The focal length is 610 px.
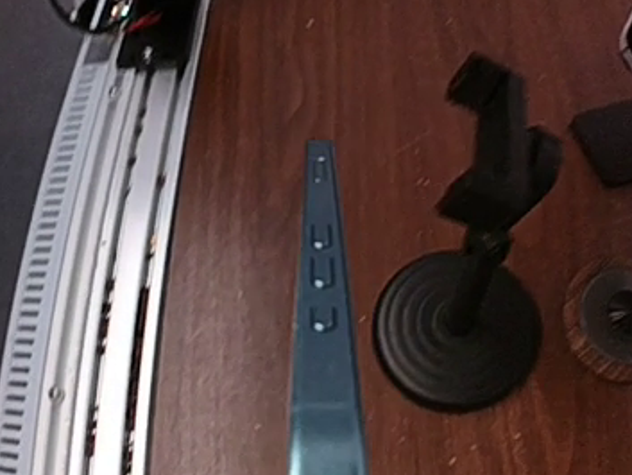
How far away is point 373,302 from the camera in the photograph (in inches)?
16.57

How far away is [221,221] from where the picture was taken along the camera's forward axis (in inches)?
18.11

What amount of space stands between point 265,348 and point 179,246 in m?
0.106

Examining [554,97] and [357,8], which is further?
[357,8]

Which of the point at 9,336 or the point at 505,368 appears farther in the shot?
the point at 9,336

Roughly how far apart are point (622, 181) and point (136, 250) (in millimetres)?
382

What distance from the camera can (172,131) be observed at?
1.671 feet

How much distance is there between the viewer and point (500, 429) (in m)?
0.371

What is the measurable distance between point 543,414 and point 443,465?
0.075 metres

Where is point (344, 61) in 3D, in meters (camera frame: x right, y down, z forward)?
(0.025, -0.154, 0.520)

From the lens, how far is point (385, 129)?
1.586 ft

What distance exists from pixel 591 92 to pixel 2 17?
2.051ft

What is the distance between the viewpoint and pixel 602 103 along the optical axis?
477 millimetres

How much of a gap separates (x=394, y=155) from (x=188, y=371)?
0.742 ft

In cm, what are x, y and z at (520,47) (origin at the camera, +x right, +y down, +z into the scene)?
(18.4, -17.2, 51.1)

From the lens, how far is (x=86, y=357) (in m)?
0.418

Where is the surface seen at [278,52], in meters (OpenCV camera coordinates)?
(-0.034, -0.166, 0.533)

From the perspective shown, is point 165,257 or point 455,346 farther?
point 165,257

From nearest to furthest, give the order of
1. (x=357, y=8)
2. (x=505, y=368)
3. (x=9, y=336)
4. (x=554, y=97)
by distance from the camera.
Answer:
(x=505, y=368), (x=9, y=336), (x=554, y=97), (x=357, y=8)

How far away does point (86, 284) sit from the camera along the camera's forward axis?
445 mm

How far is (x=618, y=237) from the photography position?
0.421 m

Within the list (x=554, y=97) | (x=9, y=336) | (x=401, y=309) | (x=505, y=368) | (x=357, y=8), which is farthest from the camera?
(x=357, y=8)

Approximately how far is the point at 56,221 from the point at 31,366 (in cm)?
12.3
